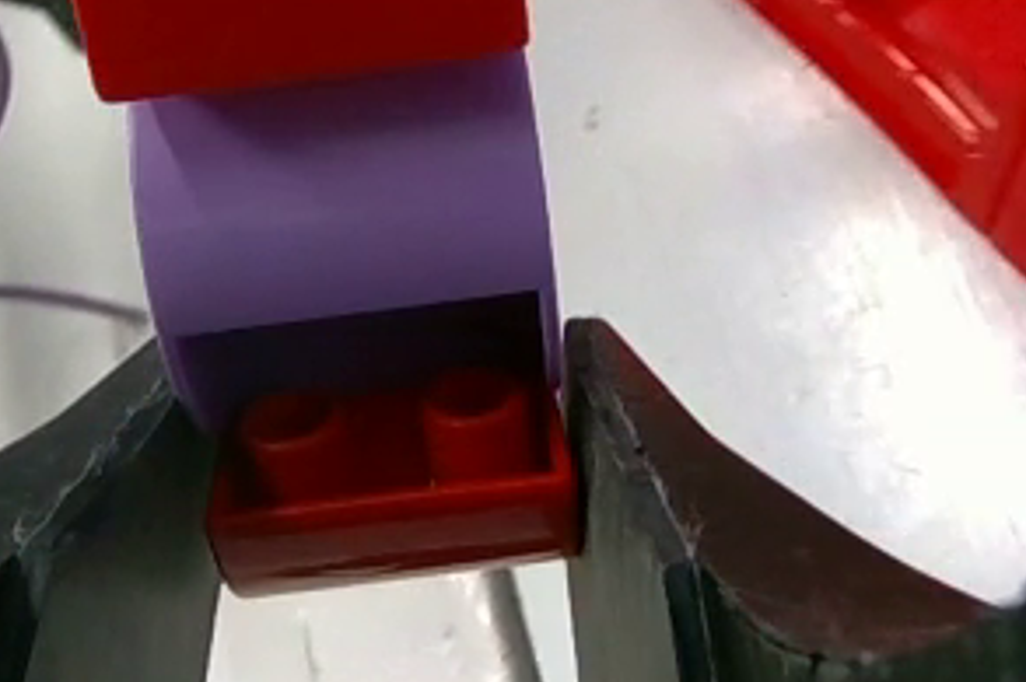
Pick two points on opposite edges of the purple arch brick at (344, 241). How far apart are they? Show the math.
True span ~ 3.1 cm
Edges: (146, 267), (546, 216)
Apparent span = sqrt((546 - 146)**2 + (267 - 216)**2) = 403 px
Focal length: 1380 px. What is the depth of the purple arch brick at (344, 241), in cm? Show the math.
Distance = focal length * true span / apparent span = 1380 * 3.1 / 403 = 10.6 cm
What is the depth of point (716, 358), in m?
0.446
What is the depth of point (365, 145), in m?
0.107
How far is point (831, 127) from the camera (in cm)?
44.1
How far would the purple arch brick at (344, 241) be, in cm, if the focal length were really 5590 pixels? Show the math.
Distance = focal length * true span / apparent span = 5590 * 3.1 / 403 = 43.0 cm
